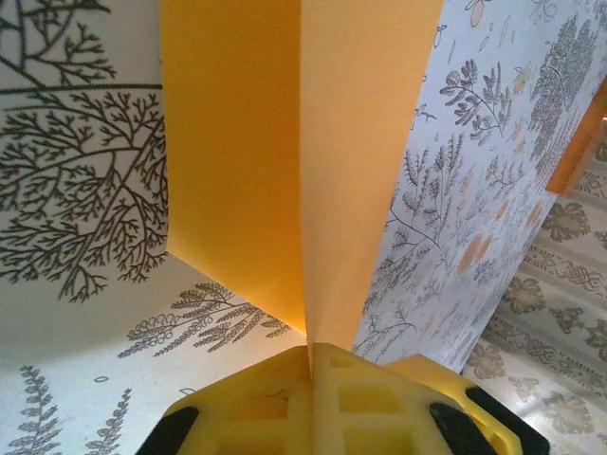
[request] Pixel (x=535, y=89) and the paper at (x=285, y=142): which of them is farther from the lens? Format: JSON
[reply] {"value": "pixel (x=535, y=89)"}
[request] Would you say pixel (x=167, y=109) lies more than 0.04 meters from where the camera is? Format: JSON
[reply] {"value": true}
